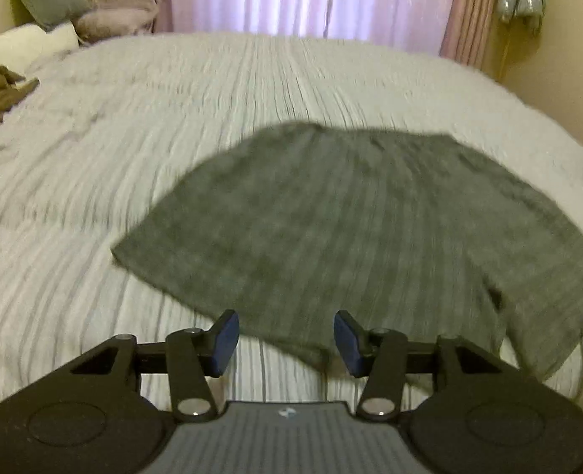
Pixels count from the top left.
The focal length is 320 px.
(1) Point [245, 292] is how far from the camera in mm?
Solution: 197 millimetres.
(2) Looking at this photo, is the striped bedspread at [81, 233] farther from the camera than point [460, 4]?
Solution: No.
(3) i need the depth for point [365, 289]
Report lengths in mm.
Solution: 202 millimetres.
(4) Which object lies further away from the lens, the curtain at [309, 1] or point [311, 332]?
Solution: The curtain at [309, 1].
